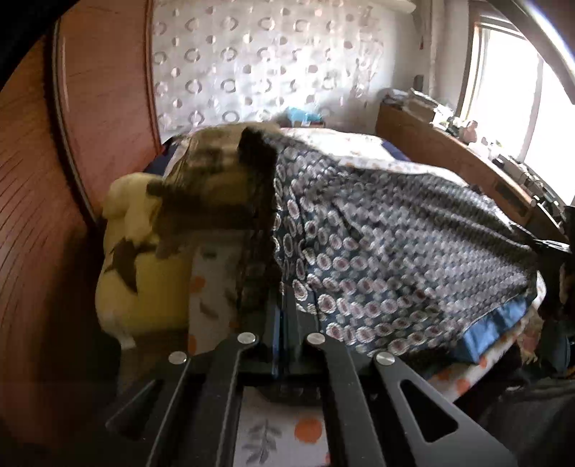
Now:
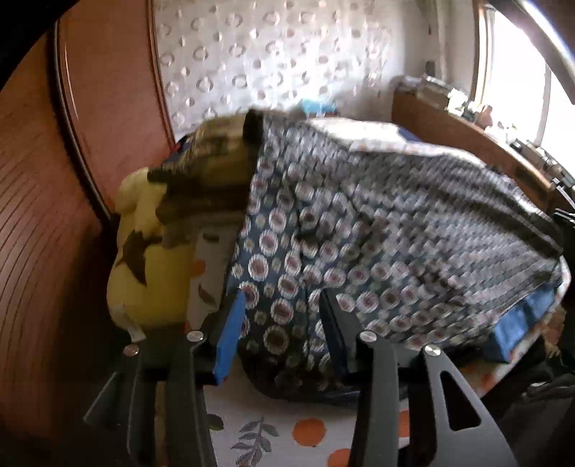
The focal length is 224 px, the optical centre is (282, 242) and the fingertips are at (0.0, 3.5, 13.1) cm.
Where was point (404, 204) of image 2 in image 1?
[388, 220]
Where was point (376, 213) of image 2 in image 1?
[363, 228]
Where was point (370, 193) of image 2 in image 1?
[358, 208]
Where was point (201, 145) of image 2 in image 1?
[195, 157]
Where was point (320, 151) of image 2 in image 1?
[313, 167]
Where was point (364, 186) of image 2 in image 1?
[353, 201]
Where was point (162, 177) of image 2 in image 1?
[160, 192]
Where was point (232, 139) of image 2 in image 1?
[227, 153]
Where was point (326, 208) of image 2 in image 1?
[322, 222]
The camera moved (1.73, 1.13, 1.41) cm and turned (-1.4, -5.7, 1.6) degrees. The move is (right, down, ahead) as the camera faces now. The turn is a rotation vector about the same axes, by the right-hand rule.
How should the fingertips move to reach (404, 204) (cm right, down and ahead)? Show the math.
Same point in image 1: (388, 220)
Lens distortion: too large to triangulate
Estimated depth ≈ 23.6 cm
Right of the camera ≈ 14.6 cm
Down from the camera ≈ -4.5 cm
Offset = (right, down, depth) - fingertips = (14.6, -4.5, 23.6) - (0.0, 3.5, 13.1) = (14.6, -8.0, 10.5) cm
Between the fingers? no
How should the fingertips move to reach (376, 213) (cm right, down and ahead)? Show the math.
Same point in image 1: (363, 228)
Lens distortion: too large to triangulate
Estimated depth ≈ 21.4 cm
Right of the camera ≈ 9.6 cm
Down from the camera ≈ -3.0 cm
Offset = (right, down, depth) - fingertips = (9.6, -3.0, 21.4) - (0.0, 3.5, 13.1) = (9.6, -6.5, 8.3) cm
Between the fingers? no
